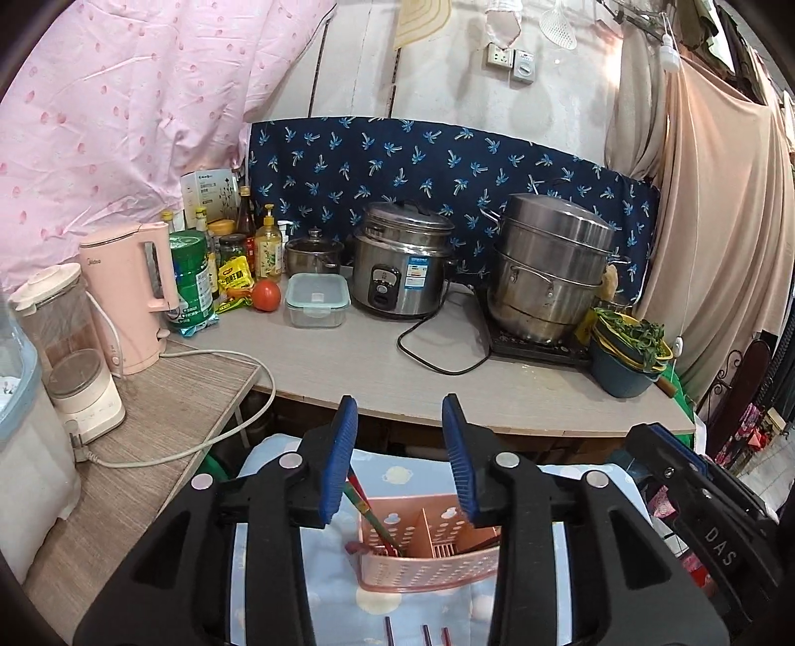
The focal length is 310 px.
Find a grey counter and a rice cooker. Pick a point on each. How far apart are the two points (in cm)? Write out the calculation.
Grey counter: at (378, 368), depth: about 59.4 cm
Rice cooker: at (403, 263), depth: about 69.0 cm
Gap in the image plane: about 23.0 cm
Depth gap = 69.0 - 59.4 = 9.6 cm
Total distance = sqrt(gap in the image plane^2 + depth gap^2) = sqrt(23.0^2 + 9.6^2) = 24.9 cm
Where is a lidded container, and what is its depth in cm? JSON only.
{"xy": [317, 298], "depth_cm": 67.2}
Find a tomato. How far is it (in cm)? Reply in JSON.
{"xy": [266, 294], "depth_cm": 69.4}
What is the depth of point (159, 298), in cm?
42.5
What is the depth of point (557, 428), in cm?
49.5
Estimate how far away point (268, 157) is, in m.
0.87
